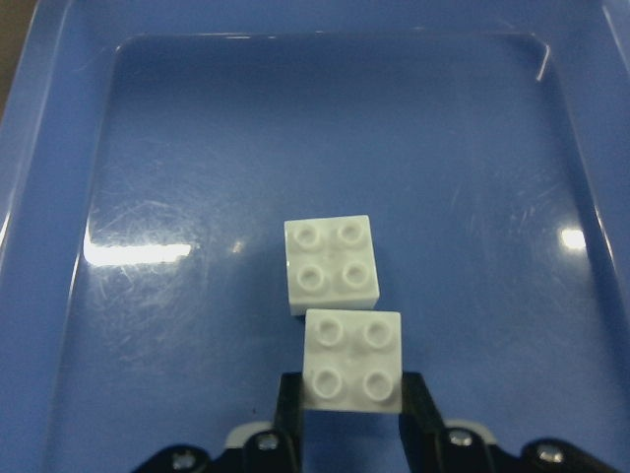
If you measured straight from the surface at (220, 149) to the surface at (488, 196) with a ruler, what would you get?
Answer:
It's about 12cm.
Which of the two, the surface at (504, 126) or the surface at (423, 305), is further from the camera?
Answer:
Probably the surface at (504, 126).
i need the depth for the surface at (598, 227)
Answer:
It's about 19cm away.
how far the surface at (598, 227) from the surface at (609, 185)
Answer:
Around 2cm.
